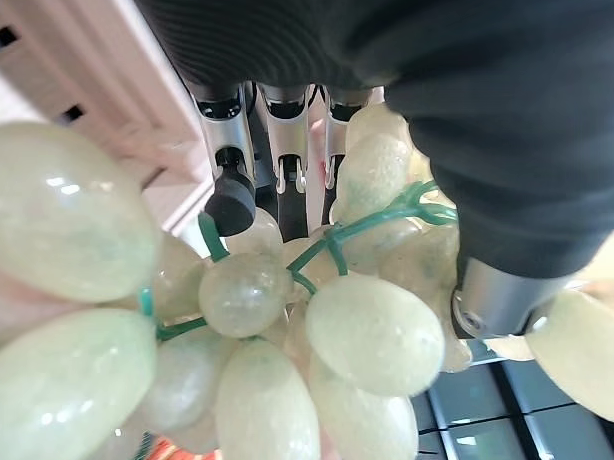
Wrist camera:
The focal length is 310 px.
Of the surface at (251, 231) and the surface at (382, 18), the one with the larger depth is the surface at (251, 231).
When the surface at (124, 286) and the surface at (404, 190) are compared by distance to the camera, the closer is the surface at (124, 286).
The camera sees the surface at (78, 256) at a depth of 6.8 cm.
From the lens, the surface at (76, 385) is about 6.6 cm away.
